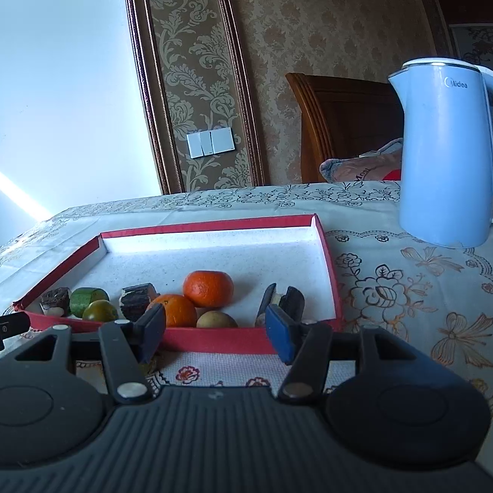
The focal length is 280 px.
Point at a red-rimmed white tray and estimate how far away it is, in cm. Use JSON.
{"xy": [332, 273], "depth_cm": 22.2}
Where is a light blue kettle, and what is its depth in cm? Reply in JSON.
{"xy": [451, 156], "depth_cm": 23.1}
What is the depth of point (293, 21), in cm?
100.3
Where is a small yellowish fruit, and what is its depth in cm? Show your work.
Location: (216, 321)
Edge pixels: (198, 319), (233, 319)
Size in pixels = 233 − 198 = 35 px
True size ≈ 2.7 cm
Distance = focal length × true size ÷ size in pixels = 280 × 2.7 ÷ 35 = 21.6 cm
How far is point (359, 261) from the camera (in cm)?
28.1
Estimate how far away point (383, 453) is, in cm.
3.3
